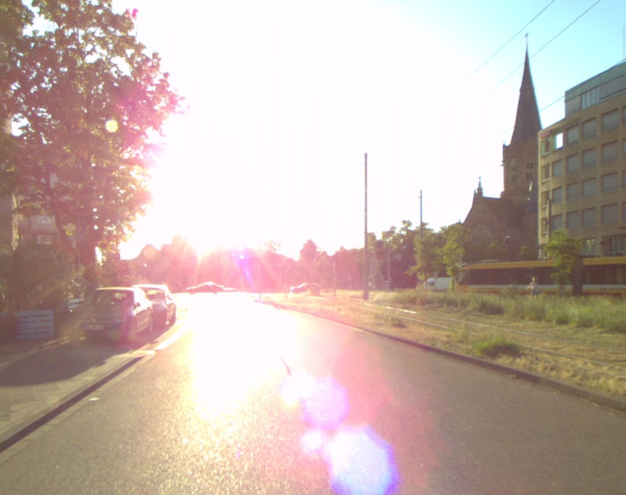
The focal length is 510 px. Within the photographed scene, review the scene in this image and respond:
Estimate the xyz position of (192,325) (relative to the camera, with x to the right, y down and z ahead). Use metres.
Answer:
(-5.05, 3.23, 20.32)

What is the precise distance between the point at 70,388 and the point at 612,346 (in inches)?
458

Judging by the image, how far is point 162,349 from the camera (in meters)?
12.6

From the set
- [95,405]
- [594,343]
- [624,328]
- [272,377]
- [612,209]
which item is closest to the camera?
[95,405]

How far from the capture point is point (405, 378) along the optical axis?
862 cm

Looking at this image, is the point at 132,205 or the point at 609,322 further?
the point at 132,205

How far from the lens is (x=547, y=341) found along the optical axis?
13.3 m

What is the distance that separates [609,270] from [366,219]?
18.4 metres

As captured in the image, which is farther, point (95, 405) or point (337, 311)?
point (337, 311)

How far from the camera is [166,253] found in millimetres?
74732

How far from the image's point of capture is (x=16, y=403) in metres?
6.57

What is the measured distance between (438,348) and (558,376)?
10.8 ft

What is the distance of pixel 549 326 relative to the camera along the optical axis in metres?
16.8

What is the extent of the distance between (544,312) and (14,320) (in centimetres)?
1732

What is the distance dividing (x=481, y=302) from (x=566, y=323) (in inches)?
229

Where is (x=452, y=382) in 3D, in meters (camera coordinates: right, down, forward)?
(2.12, 2.15, 8.22)

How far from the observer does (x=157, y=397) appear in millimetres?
7303

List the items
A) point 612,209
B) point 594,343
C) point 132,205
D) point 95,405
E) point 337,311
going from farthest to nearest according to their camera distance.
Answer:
point 612,209 > point 337,311 > point 132,205 > point 594,343 > point 95,405

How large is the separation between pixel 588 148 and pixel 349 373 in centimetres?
6683

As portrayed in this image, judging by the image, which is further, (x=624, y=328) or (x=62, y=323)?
(x=624, y=328)

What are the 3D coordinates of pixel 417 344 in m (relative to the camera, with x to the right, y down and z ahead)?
(2.29, 2.27, 11.97)

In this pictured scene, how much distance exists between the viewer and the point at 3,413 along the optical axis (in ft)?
20.0

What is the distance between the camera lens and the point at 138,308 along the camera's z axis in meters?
13.8
